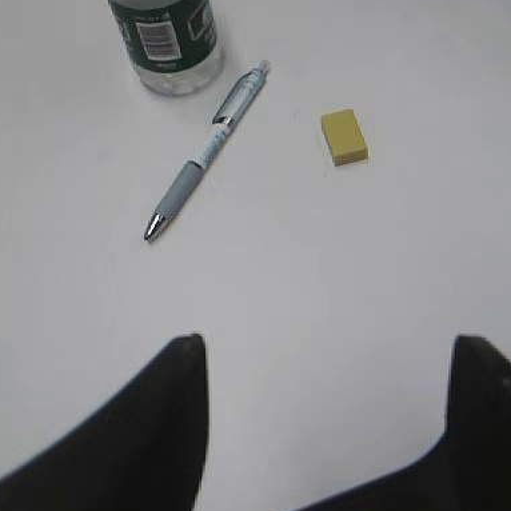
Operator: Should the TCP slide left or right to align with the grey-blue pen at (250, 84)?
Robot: left
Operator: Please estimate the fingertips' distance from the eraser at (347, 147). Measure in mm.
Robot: 286
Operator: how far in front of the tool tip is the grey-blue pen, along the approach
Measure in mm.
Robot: 329
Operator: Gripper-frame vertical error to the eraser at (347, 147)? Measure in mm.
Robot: 36 down
